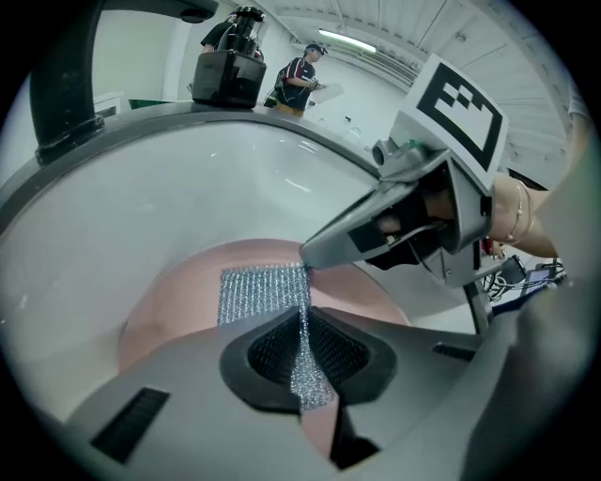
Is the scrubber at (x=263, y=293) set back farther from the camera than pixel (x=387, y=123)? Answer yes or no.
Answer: No
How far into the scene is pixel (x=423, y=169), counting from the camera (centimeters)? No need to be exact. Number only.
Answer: 6
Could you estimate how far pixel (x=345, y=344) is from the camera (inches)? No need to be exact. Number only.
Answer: 3
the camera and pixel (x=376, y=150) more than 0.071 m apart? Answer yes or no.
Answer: Yes
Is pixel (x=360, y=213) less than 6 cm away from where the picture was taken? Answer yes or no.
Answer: No
